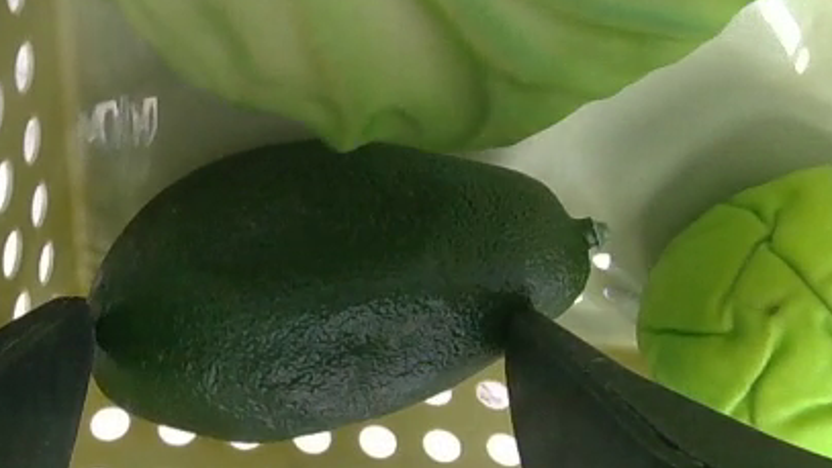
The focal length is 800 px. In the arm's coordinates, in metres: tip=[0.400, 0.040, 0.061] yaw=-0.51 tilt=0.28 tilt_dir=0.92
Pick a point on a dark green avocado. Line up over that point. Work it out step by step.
Dark green avocado: pixel (305, 289)
Going straight down, the gripper lands at: (292, 329)
Offset right in the image ~ 0.002 m
Offset up in the image ~ 0.016 m
Image right, in the arm's axes = (cos(yaw), sin(yaw)) = (cos(-0.51), sin(-0.51)) = (0.873, -0.488)
Image up, in the arm's axes = (-sin(yaw), cos(yaw)) = (0.488, 0.873)
Move = offset right * image right + offset up * image up = 0.002 * (0.873, -0.488) + 0.016 * (0.488, 0.873) = (0.010, 0.013) m
New position = tip + move = (0.400, 0.040) + (0.010, 0.013) = (0.410, 0.053) m
Length of the move = sqrt(0.010**2 + 0.013**2) = 0.016 m
Lined up already (within 0.02 m)? 0.016 < 0.02, so yes
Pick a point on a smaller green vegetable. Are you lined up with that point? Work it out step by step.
Smaller green vegetable: pixel (808, 309)
Going straight down, the gripper lands at: (292, 329)
Offset right in the image ~ 0.091 m
Offset up in the image ~ 0.009 m
Image right, in the arm's axes = (cos(yaw), sin(yaw)) = (cos(-0.51), sin(-0.51)) = (0.873, -0.488)
Image up, in the arm's axes = (-sin(yaw), cos(yaw)) = (0.488, 0.873)
Move = offset right * image right + offset up * image up = 0.091 * (0.873, -0.488) + 0.009 * (0.488, 0.873) = (0.084, -0.037) m
New position = tip + move = (0.400, 0.040) + (0.084, -0.037) = (0.484, 0.003) m
Length of the move = sqrt(0.084**2 + (-0.037)**2) = 0.092 m
Lined up (within 0.02 m)? 0.092 >= 0.02, so no
